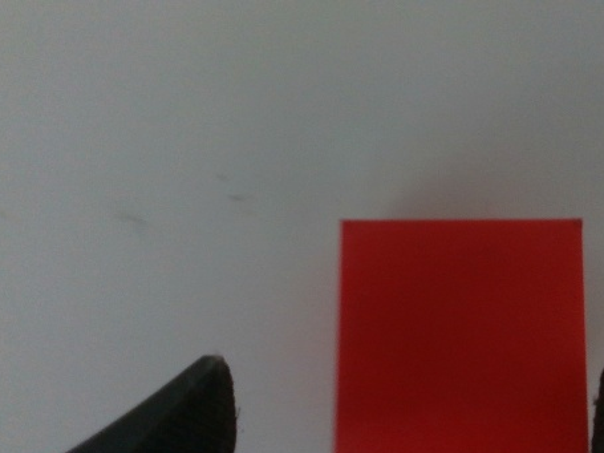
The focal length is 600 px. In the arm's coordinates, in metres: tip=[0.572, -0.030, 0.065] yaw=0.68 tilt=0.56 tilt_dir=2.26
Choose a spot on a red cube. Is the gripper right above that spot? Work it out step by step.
Red cube: pixel (459, 342)
Where the gripper would land: (410, 404)
Error right in the image ≈ 0.009 m
Error up in the image ≈ 0.012 m
Image right, in the arm's axes = (cos(yaw), sin(yaw)) = (cos(0.68), sin(0.68)) = (0.778, 0.629)
Image up, in the arm's axes = (-sin(yaw), cos(yaw)) = (-0.629, 0.778)
Move = error right · image right + error up · image up = 0.009 · (0.778, 0.629) + 0.012 · (-0.629, 0.778) = (-0.001, 0.015) m
New position = tip + move = (0.572, -0.030) + (-0.001, 0.015) = (0.571, -0.015) m
Distance to move = √((-0.001)² + 0.015²) = 0.015 m
Lined up (within 0.02 m)? 0.015 < 0.02, so yes
